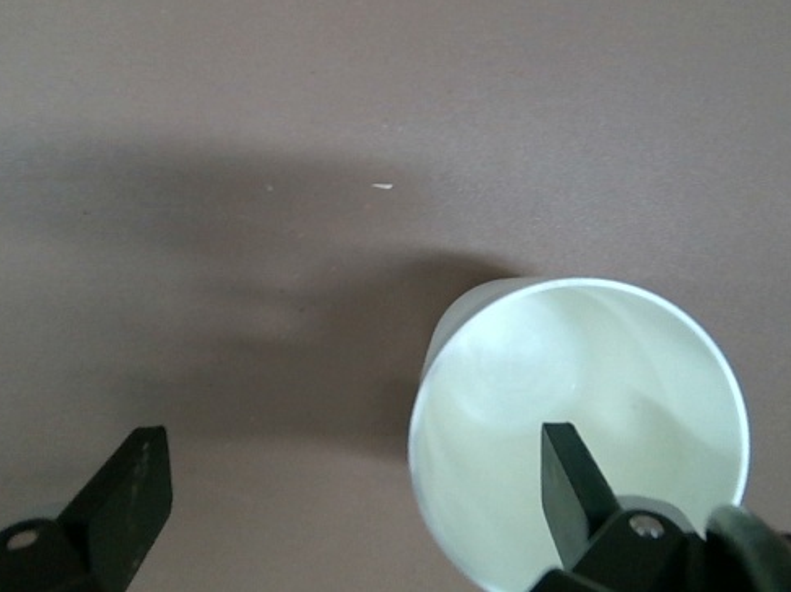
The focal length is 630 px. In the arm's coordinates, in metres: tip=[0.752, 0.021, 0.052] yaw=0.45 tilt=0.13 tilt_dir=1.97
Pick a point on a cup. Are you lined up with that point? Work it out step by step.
Cup: at (596, 355)
Going straight down, the gripper lands at: (362, 380)
Gap right in the picture ≈ 0.074 m
Gap up in the picture ≈ 0.011 m
Picture right, in the arm's axes = (cos(yaw), sin(yaw)) = (cos(0.45), sin(0.45)) = (0.900, 0.435)
Picture up, in the arm's axes = (-sin(yaw), cos(yaw)) = (-0.435, 0.900)
Move = gap right × picture right + gap up × picture up = 0.074 × (0.900, 0.435) + 0.011 × (-0.435, 0.900) = (0.062, 0.042) m
Target = tip + move = (0.752, 0.021) + (0.062, 0.042) = (0.814, 0.063) m
Length of the move = √(0.062² + 0.042²) = 0.075 m
Lined up (within 0.02 m)? 0.075 ≥ 0.02, so no
